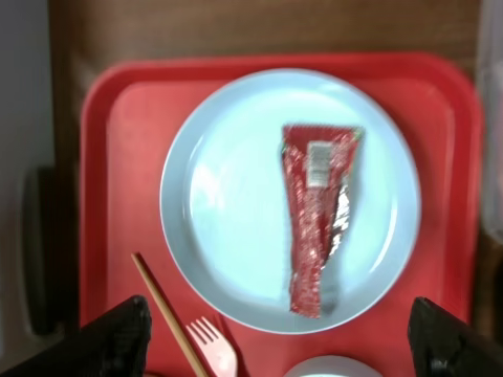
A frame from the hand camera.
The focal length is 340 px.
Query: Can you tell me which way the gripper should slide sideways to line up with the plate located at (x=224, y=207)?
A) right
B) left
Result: B
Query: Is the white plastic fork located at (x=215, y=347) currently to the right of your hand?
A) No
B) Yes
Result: A
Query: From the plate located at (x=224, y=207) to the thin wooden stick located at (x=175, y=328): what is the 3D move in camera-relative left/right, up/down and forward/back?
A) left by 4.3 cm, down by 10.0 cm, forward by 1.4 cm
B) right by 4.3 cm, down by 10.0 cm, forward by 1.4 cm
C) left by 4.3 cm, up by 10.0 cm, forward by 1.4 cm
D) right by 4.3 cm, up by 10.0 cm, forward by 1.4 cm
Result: A
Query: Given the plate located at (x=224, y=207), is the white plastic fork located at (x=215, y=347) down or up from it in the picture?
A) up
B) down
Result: B
